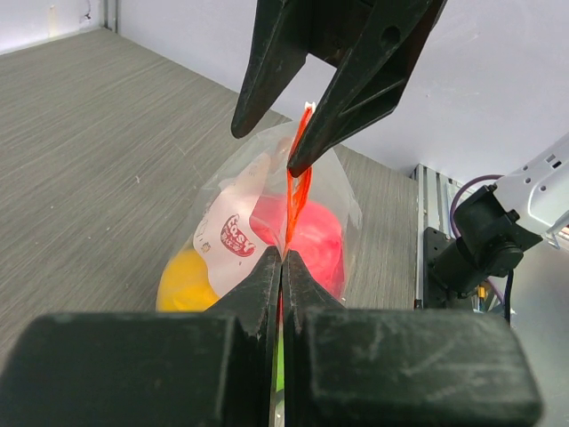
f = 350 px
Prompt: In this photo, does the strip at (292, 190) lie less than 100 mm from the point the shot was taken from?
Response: No

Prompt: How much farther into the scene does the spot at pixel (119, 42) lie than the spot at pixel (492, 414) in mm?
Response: About 651 mm

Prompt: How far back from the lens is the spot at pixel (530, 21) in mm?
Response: About 549 mm

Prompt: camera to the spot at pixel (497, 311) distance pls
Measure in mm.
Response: About 499 mm

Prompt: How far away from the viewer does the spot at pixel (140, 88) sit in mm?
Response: About 592 mm

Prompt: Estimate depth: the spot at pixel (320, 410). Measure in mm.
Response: About 31 mm

